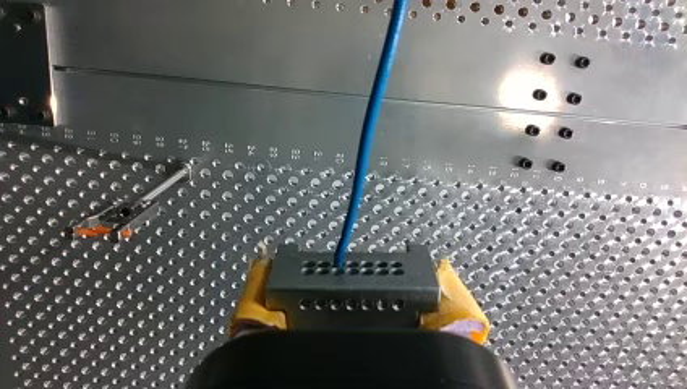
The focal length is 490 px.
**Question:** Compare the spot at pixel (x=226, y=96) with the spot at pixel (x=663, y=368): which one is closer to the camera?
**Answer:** The spot at pixel (x=226, y=96).

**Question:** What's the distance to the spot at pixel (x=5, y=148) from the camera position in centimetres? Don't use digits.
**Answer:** Forty-three centimetres.

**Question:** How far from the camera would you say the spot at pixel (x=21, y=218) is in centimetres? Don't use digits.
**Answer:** Forty-five centimetres.

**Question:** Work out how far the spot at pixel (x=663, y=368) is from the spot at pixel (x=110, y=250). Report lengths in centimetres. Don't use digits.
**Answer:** Fifty-seven centimetres.

